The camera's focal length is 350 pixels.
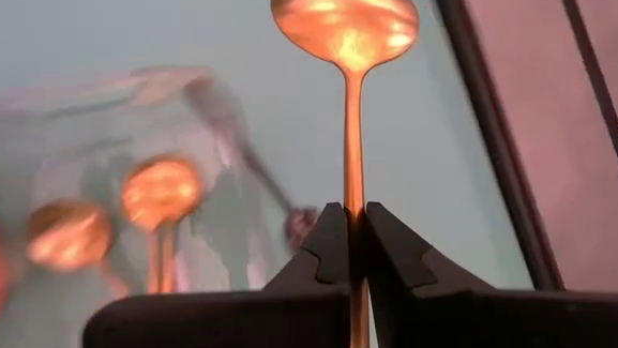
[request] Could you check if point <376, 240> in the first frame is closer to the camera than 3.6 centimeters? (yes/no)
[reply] no
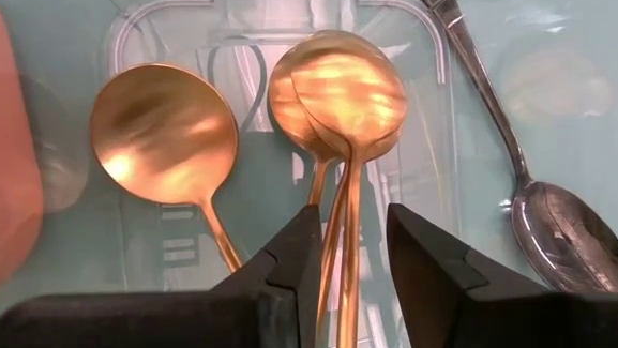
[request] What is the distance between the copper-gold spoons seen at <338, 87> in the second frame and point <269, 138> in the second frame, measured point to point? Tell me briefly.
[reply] They're about 3.7 centimeters apart.
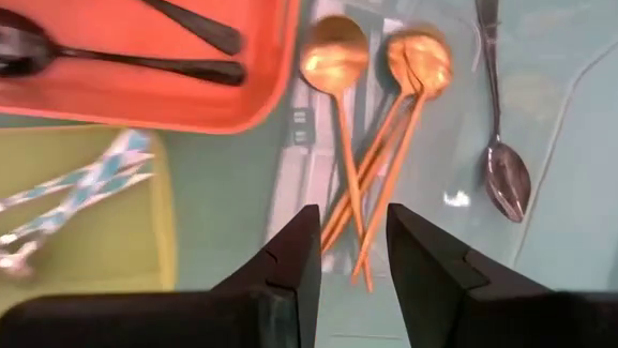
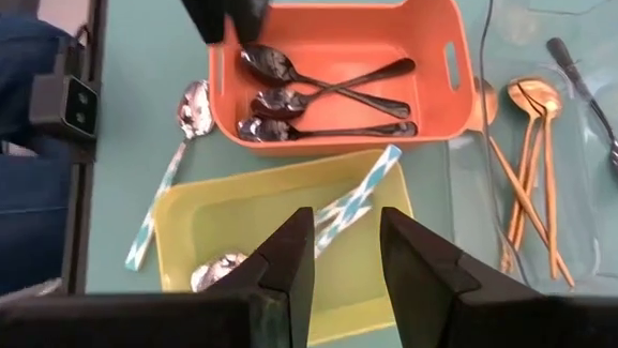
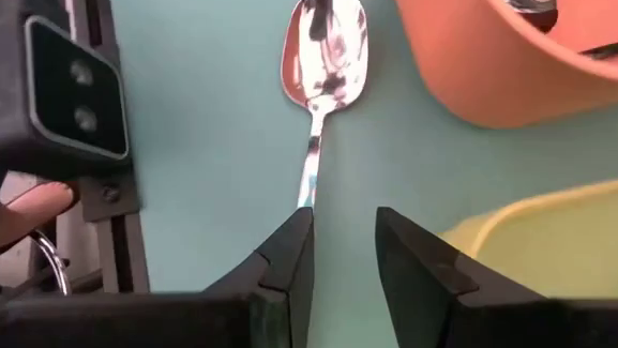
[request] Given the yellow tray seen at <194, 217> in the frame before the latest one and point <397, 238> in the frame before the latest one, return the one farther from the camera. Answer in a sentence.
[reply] The yellow tray seen at <194, 217> in the frame before the latest one lies farther out.
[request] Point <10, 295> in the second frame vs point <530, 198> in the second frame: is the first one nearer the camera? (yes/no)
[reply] yes
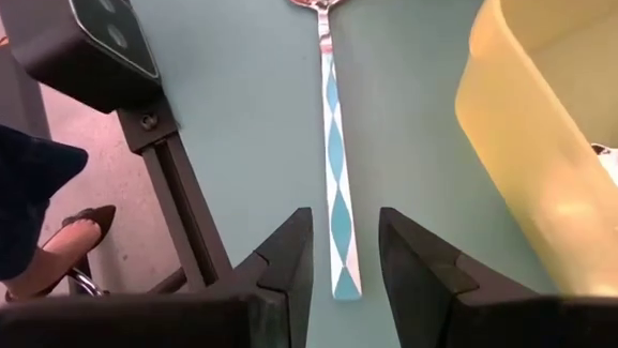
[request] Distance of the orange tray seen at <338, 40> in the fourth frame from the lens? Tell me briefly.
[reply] It's 34.7 centimeters away.
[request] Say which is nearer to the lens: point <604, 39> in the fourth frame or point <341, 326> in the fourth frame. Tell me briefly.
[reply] Point <341, 326> in the fourth frame sits closer.
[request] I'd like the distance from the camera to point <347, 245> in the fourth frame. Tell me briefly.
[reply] I'd estimate 30.7 centimeters.
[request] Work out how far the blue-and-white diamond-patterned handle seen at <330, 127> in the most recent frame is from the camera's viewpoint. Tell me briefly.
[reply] Approximately 14.7 centimeters.
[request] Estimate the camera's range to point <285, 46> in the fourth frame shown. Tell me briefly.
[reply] Roughly 34.7 centimeters from the viewpoint.
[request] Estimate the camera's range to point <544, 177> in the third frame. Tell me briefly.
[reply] It's 31.6 centimeters away.
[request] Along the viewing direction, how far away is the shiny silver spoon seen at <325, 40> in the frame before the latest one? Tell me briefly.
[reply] It's about 14.1 centimeters away.
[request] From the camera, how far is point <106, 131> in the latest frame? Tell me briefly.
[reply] 105.0 centimeters.
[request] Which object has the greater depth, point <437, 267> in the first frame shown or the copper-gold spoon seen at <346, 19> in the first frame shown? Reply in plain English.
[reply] Looks like the copper-gold spoon seen at <346, 19> in the first frame shown.
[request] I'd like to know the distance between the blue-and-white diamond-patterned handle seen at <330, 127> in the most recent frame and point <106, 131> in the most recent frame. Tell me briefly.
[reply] approx 110.1 centimeters
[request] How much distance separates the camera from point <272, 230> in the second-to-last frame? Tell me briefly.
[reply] Somewhere near 14.2 centimeters.
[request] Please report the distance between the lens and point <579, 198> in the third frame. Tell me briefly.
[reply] Roughly 32.9 centimeters from the viewpoint.
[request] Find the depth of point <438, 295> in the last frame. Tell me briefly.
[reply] Approximately 6.8 centimeters.
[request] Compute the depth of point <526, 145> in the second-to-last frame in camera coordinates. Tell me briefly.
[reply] I'd estimate 14.2 centimeters.
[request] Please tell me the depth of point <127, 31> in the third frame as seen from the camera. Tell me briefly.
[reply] Maybe 22.0 centimeters.
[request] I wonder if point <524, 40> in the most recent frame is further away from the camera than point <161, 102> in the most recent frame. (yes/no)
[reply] no
